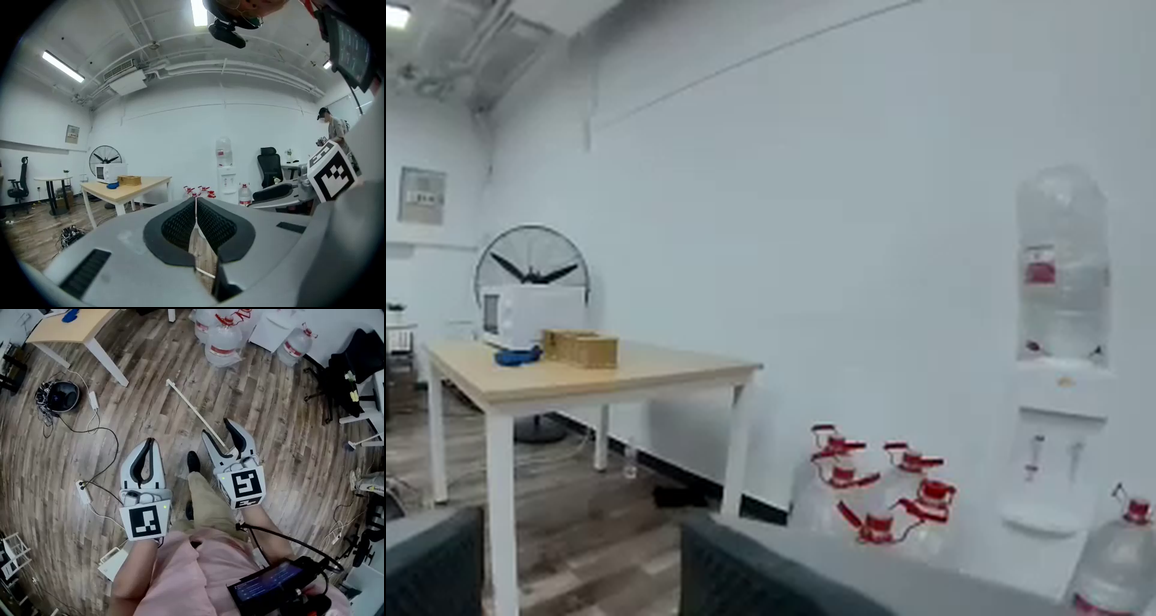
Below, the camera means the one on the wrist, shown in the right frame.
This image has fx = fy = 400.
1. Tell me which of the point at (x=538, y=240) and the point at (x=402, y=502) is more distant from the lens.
The point at (x=538, y=240)
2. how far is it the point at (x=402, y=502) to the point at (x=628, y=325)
1.51 m
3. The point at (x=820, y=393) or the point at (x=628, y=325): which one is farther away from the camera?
The point at (x=628, y=325)
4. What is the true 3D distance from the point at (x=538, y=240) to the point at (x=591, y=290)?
0.48 m
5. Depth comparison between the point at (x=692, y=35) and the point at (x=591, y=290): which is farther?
The point at (x=591, y=290)
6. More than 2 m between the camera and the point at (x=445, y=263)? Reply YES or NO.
YES
